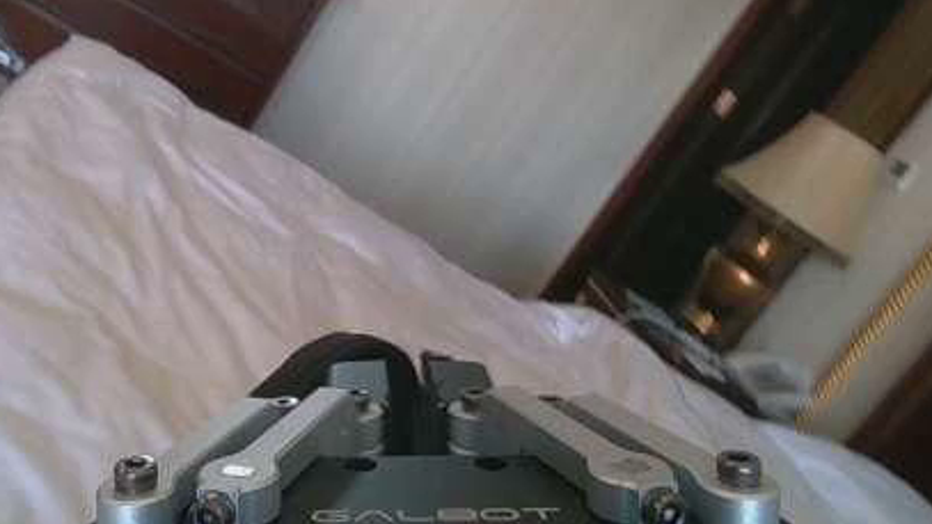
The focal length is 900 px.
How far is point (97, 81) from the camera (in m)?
1.437
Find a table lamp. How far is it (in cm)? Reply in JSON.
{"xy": [804, 188], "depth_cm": 248.9}
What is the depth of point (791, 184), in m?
2.509
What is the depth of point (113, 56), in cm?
159.8
